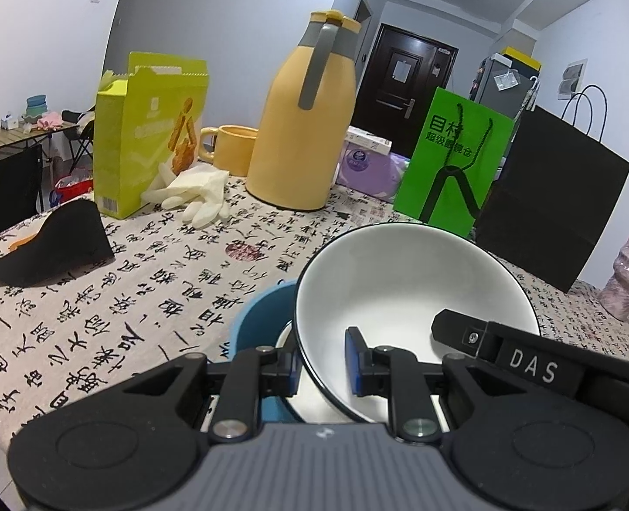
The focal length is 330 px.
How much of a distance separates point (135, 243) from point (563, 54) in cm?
331.0

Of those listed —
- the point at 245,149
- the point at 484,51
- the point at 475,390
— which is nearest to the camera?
the point at 475,390

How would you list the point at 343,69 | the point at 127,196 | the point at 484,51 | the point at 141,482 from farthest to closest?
the point at 484,51, the point at 343,69, the point at 127,196, the point at 141,482

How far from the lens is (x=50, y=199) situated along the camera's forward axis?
1.418 meters

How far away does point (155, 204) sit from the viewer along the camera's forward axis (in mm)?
403

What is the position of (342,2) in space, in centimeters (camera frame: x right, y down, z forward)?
(24.8, -244.0, 243.2)

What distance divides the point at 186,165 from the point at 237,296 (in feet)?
0.958

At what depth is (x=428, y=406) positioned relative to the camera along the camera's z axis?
0.222ft

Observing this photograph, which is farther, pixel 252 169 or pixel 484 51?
pixel 484 51

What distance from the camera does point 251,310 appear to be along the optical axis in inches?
7.60

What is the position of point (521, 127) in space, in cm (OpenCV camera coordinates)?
(42.9, -26.7, 53.9)

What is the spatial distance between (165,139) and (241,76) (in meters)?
2.836

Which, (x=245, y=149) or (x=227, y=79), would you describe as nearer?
(x=245, y=149)

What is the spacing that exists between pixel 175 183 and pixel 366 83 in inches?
194.84

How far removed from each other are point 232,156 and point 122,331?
428 mm

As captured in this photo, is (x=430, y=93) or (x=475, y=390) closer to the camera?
(x=475, y=390)

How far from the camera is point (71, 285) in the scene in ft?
0.801

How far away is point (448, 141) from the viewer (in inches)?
23.16

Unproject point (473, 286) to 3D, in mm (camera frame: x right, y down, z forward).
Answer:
(90, 18, 168)

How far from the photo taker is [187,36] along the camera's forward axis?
264.8cm

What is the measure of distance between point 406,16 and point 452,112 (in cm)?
481.8

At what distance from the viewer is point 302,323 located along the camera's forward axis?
0.132 m

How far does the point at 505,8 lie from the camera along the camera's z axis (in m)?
2.608
